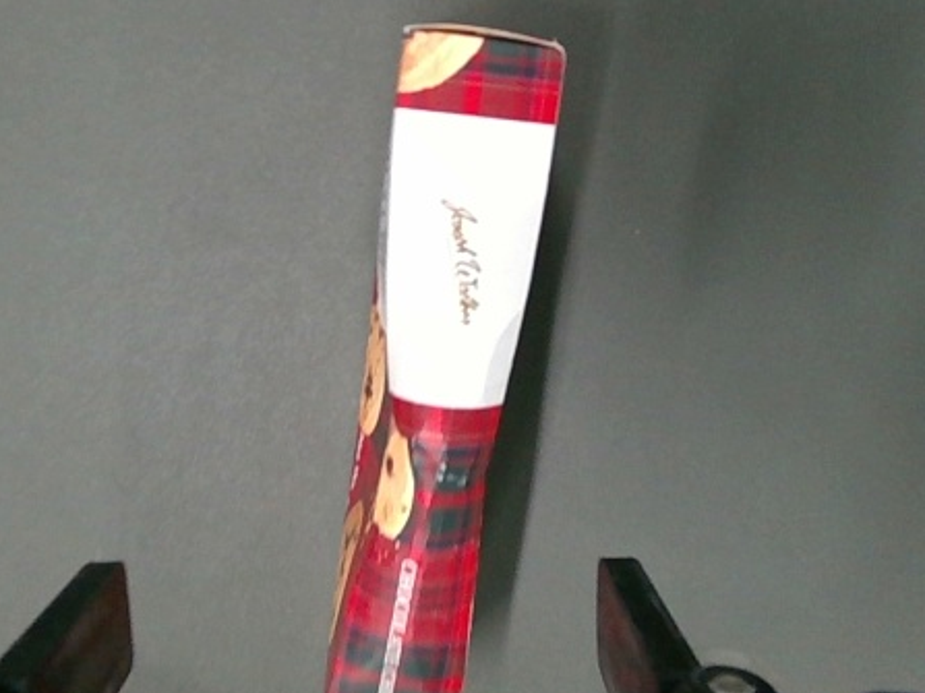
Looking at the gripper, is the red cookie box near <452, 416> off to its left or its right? Right
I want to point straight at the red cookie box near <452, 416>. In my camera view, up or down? Up
